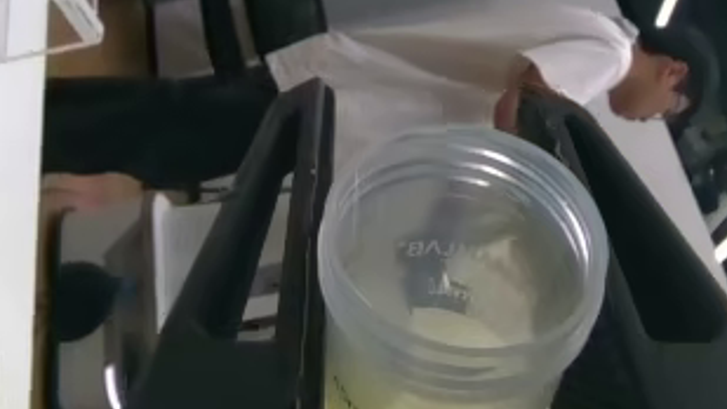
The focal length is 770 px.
Along the viewing direction, how far away is the spot at pixel <107, 139>? A rough figure will do. Reply in plain English. Answer: The distance between the camera and the spot at pixel <107, 139> comes out to 1.6 m.
The spot at pixel <156, 19> to the spot at pixel <697, 153>, how far? A rough figure will do. Reply in plain English. Answer: The vector from the spot at pixel <156, 19> to the spot at pixel <697, 153> has a length of 3.5 m.
how about the spot at pixel <697, 153>, is it farther than 11 m from the camera
(Y/N) Answer: N
